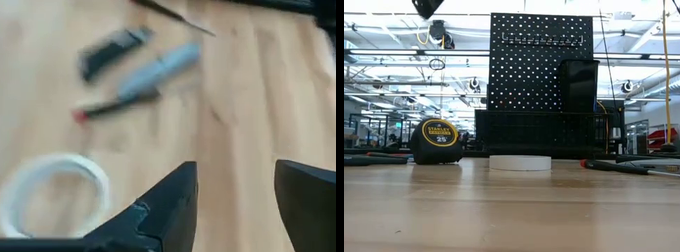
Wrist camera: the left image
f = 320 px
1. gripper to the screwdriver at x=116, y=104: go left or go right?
left
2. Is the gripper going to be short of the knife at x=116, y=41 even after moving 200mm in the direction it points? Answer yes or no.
yes
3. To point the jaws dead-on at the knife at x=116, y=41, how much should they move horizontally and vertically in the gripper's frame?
146mm left; 10mm up
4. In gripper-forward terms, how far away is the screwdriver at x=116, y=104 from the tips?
about 286mm
